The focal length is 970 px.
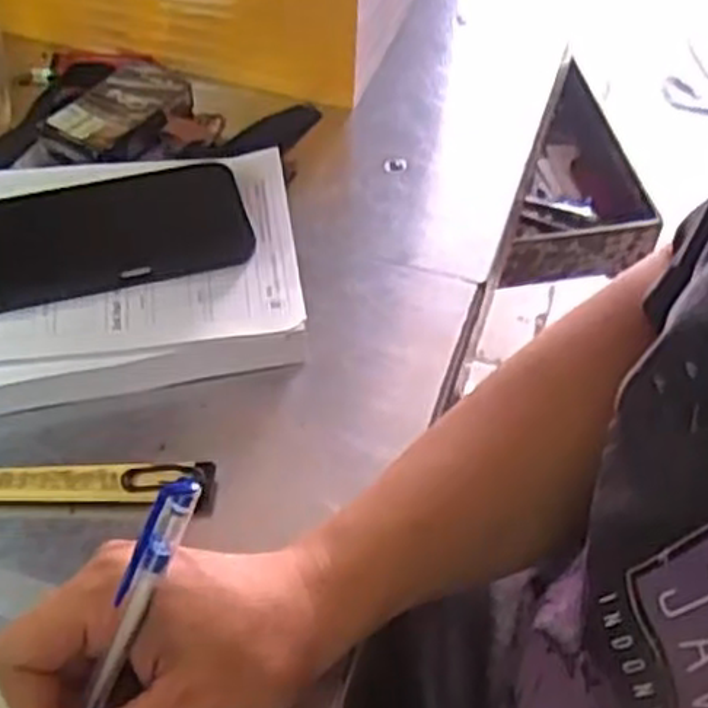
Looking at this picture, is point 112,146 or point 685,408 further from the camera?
point 112,146

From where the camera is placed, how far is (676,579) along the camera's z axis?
255mm

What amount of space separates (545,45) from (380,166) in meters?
1.428

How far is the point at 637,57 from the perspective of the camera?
6.213 feet

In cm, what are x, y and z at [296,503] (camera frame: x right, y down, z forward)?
(-2.8, 7.4, 47.4)

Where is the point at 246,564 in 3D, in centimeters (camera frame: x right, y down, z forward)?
(-4.3, 8.5, 38.5)

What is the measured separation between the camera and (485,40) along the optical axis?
1870 mm

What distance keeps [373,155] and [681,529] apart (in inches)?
16.76

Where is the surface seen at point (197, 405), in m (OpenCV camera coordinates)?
(-0.083, 0.027, 0.507)

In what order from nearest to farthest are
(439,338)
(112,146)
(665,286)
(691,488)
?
(691,488), (665,286), (439,338), (112,146)

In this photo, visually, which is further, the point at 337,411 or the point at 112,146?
the point at 112,146

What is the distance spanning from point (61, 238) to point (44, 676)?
271 millimetres

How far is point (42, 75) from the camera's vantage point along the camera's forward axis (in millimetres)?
669

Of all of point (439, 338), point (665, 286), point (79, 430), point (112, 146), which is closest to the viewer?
point (665, 286)

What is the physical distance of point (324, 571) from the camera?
0.380m

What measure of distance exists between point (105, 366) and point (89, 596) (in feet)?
0.582

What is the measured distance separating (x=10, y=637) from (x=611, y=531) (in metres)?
0.211

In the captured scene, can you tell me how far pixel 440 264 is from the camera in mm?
577

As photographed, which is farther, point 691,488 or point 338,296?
point 338,296

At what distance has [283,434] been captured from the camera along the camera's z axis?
49.6cm

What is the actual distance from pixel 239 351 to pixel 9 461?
5.07 inches

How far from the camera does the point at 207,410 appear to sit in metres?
0.506

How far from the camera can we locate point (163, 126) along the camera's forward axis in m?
0.630
